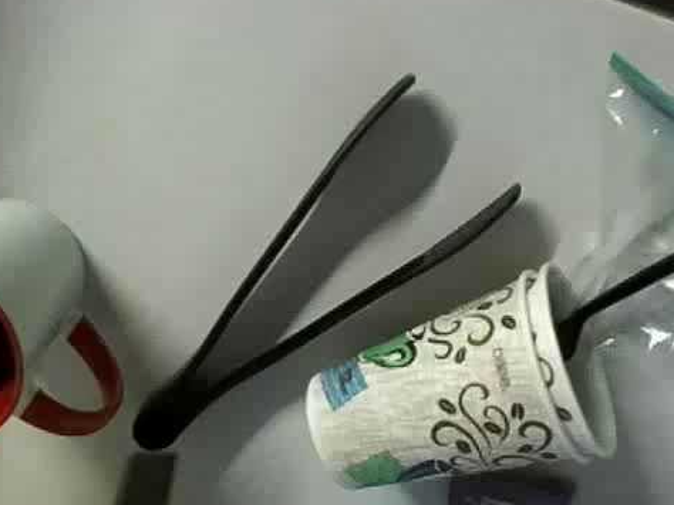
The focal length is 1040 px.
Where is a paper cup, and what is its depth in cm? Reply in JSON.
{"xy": [445, 403], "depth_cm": 45.2}
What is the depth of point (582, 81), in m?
0.452
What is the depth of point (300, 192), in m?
0.496
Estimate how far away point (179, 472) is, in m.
0.581
